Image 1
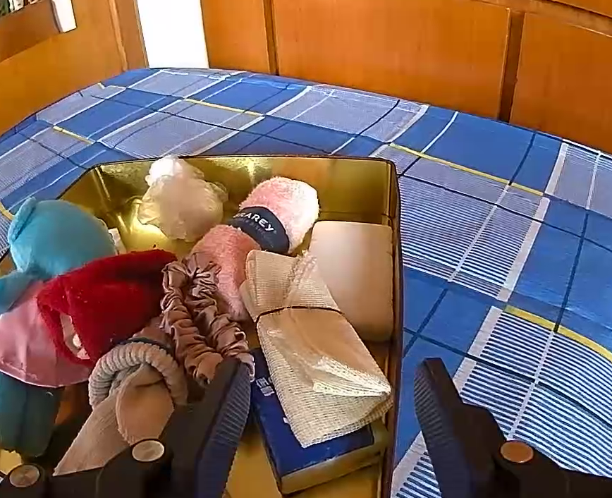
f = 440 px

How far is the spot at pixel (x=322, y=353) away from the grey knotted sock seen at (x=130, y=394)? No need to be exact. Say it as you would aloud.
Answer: ninety millimetres
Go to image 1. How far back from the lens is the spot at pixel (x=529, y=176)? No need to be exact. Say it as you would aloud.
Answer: three hundred seventy-one millimetres
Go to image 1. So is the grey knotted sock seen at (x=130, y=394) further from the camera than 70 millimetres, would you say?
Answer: yes
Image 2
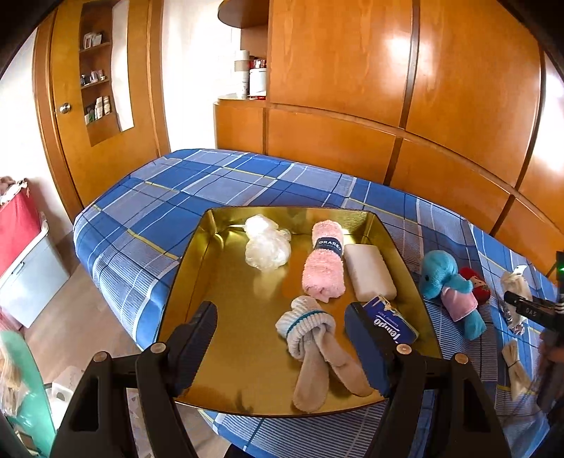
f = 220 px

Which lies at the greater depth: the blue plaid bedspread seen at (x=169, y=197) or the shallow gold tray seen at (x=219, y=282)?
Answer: the blue plaid bedspread
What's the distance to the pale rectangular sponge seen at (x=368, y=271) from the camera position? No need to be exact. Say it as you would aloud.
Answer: two hundred seventy millimetres
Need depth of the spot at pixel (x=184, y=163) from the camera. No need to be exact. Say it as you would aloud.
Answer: five hundred eighty-one millimetres
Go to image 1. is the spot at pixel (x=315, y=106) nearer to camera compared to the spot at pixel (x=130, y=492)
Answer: no
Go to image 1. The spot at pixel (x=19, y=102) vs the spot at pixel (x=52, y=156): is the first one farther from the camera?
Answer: yes
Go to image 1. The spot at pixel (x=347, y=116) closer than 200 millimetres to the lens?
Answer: no
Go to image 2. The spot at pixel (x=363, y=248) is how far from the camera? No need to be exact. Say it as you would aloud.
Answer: three hundred five millimetres
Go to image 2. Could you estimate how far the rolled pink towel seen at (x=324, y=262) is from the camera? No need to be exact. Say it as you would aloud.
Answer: two hundred forty-eight millimetres
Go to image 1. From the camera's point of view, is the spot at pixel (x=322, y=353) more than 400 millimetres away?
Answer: no
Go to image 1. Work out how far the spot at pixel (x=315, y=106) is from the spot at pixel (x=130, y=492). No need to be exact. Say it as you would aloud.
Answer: five hundred fifteen millimetres
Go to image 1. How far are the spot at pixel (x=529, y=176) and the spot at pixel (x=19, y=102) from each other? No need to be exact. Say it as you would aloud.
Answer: one thousand seven hundred twenty-seven millimetres
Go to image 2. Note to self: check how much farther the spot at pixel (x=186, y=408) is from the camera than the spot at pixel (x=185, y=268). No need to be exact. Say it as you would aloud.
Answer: two hundred seventy-three millimetres
